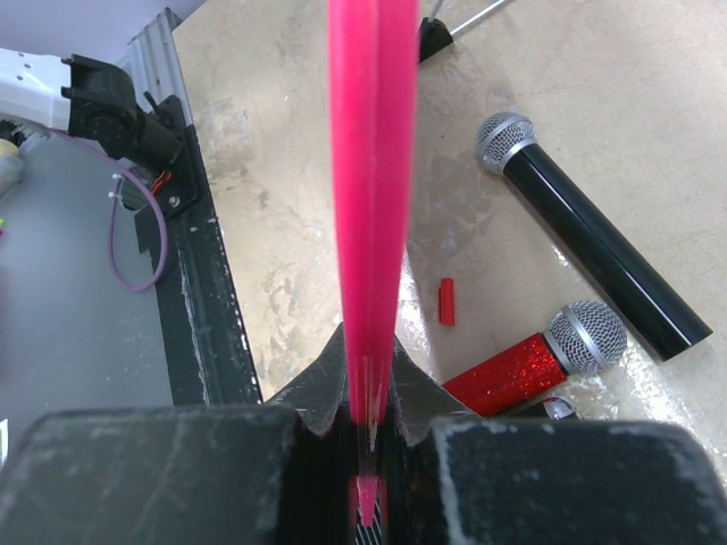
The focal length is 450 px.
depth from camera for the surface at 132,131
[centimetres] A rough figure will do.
53

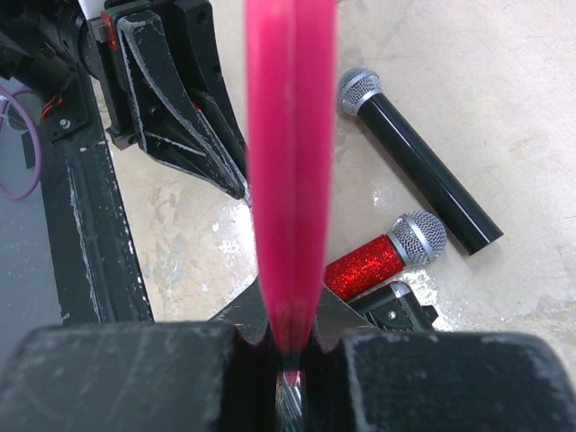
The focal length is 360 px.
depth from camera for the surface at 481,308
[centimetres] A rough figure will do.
32

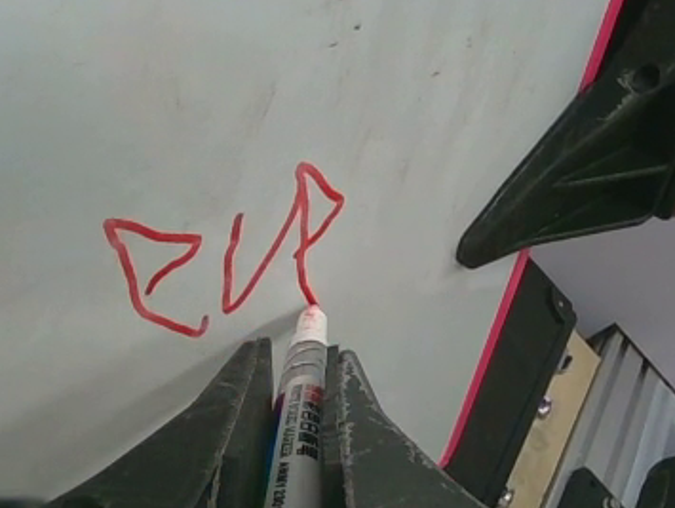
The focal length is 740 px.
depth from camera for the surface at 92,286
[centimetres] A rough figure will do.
15

